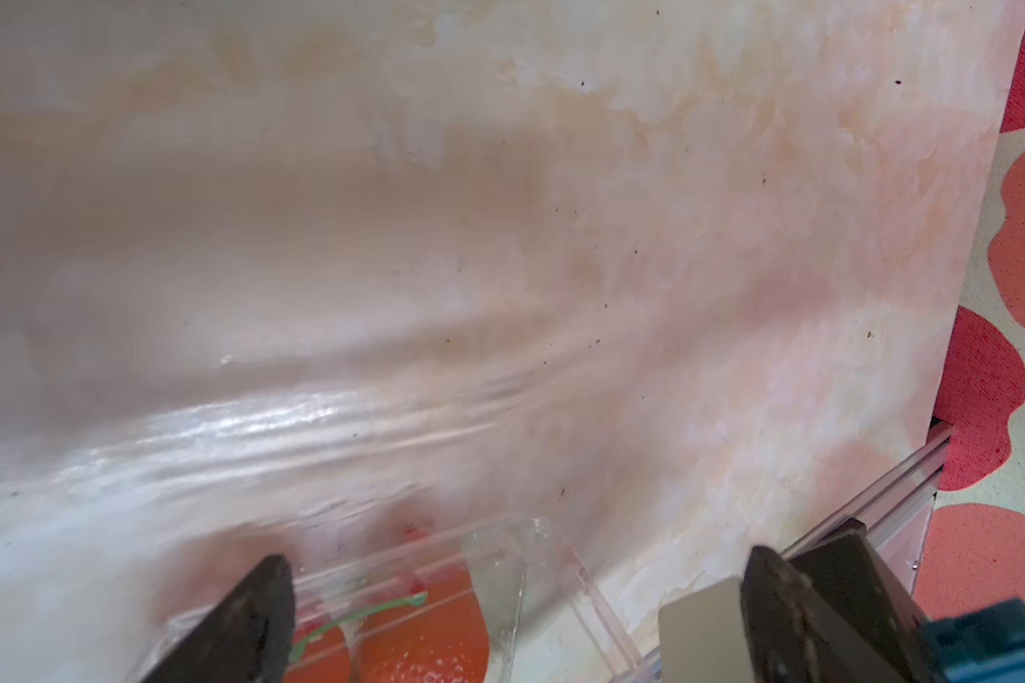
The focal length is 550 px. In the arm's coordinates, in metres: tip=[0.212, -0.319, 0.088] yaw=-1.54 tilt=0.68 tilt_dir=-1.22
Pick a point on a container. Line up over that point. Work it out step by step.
Container: pixel (561, 652)
Where the gripper would land: (348, 401)
Offset right in the picture ≈ 0.082 m
Offset up in the picture ≈ -0.138 m
Picture right, in the arm's axes = (cos(yaw), sin(yaw)) = (cos(-1.54), sin(-1.54)) = (0.031, -1.000)
Picture up, in the arm's axes = (-sin(yaw), cos(yaw)) = (1.000, 0.031)
Move = offset right × picture right + offset up × picture up = 0.082 × (0.031, -1.000) + (-0.138) × (1.000, 0.031) = (-0.135, -0.086) m
Goal = tip + move = (0.212, -0.319) + (-0.135, -0.086) = (0.077, -0.405) m
Distance to move = √((-0.135)² + (-0.086)²) = 0.160 m
Already lined up (within 0.02 m)? 0.160 ≥ 0.02, so no
